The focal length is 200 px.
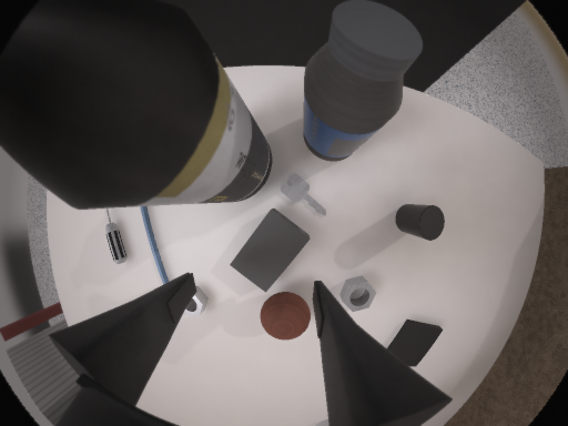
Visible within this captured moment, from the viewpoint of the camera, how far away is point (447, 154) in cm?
14.4

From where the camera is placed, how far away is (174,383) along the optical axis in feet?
0.621

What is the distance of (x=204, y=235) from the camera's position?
167mm

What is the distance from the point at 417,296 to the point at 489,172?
163 mm

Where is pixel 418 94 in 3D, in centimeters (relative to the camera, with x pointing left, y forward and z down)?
(-13.2, 14.2, -11.5)

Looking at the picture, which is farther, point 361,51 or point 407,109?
point 407,109

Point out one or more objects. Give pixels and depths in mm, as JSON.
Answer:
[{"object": "bottle", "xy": [129, 112], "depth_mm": 26}, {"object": "block", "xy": [270, 250], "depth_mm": 144}, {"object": "key", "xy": [300, 192], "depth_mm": 155}, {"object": "ball", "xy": [285, 315], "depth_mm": 128}, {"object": "pencil", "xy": [153, 244], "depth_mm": 167}, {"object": "nut", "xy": [200, 301], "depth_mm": 158}]

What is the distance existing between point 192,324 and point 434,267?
0.251 metres

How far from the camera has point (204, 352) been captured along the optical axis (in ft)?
0.582

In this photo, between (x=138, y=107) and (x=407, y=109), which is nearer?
(x=138, y=107)

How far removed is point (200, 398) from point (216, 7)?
795mm

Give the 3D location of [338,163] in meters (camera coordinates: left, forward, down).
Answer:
(-0.044, 0.154, -0.039)

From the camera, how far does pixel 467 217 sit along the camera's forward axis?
145 millimetres

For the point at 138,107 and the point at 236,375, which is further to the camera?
the point at 236,375

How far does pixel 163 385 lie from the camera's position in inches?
7.59

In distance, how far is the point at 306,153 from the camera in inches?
6.13

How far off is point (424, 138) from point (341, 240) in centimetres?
12.3

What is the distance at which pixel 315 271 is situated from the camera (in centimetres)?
16.1
